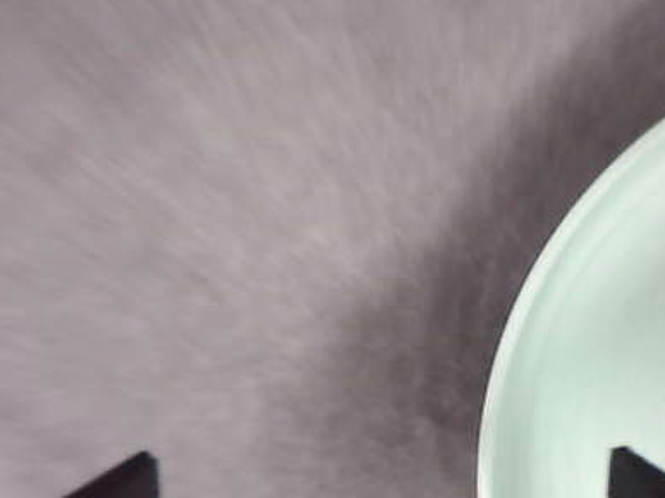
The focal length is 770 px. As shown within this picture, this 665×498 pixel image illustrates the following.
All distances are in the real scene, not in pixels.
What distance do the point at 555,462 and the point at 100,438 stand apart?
0.114 m

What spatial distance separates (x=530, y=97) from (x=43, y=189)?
0.122m

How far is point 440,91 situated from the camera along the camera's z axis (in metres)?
0.193

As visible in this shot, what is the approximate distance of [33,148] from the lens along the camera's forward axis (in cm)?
19.8

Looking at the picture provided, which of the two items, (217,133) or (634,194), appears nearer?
(634,194)

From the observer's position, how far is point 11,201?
199 millimetres

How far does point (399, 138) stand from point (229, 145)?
42mm

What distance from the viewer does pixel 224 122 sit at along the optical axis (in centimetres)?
19.6

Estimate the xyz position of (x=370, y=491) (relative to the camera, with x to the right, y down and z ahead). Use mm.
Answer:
(10, 62, 196)

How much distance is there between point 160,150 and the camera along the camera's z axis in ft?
0.646

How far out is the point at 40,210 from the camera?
0.199m

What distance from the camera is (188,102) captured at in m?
0.196

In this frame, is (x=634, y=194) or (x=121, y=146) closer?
(x=634, y=194)

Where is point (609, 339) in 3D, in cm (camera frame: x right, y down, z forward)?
(6.7, 2.2, 18.5)

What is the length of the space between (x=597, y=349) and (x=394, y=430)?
54 mm

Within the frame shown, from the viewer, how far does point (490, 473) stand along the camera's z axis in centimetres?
17.2

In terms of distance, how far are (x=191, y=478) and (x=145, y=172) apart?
0.078m

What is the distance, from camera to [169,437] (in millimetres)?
199

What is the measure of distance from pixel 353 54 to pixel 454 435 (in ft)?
0.324

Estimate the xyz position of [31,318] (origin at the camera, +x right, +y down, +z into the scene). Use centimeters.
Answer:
(-7.5, 1.8, 20.0)
